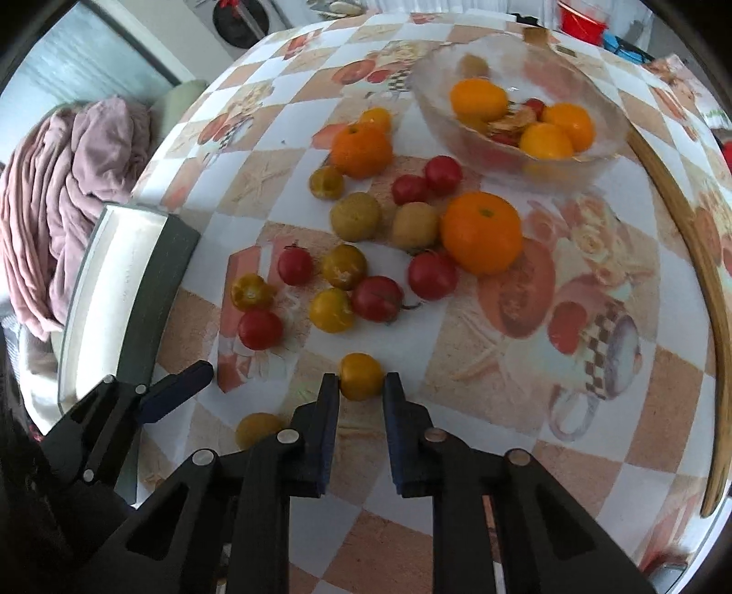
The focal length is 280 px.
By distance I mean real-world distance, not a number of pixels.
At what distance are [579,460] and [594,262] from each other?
4.05 inches

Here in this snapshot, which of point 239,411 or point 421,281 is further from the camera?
point 239,411

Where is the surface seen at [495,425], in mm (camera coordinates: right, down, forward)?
(63, 52, 111)

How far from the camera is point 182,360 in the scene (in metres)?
0.18

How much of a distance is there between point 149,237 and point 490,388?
1.020 ft

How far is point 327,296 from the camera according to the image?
130mm

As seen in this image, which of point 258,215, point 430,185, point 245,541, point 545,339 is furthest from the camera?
point 258,215

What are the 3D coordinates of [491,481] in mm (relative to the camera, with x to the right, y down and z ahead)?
(39, 49, 64)

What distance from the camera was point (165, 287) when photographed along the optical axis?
7.15 inches

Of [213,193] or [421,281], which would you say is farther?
[213,193]

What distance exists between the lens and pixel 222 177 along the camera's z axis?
211mm

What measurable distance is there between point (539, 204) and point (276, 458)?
0.17 m

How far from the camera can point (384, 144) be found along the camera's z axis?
0.458 ft

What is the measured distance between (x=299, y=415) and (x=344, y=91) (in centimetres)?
25.4

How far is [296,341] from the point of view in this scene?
150mm

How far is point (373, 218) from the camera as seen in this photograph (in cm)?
13.4

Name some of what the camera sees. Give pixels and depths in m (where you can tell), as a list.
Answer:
- yellow tomato [361, 376]: 0.118 m
- wooden strip [681, 220]
- glass bowl [608, 137]

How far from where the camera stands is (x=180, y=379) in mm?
135
